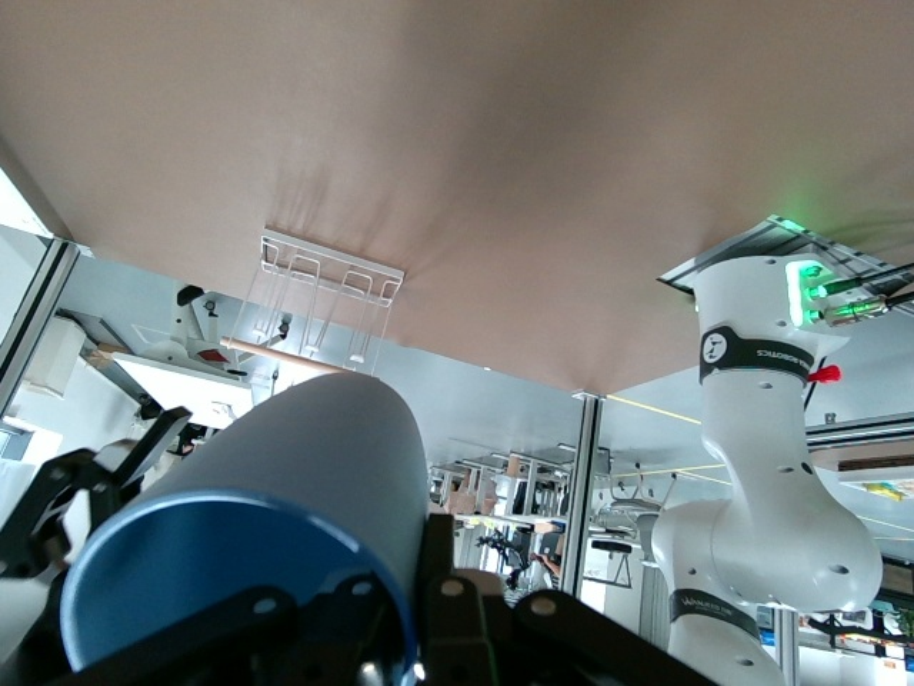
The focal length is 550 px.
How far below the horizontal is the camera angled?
Around 19°
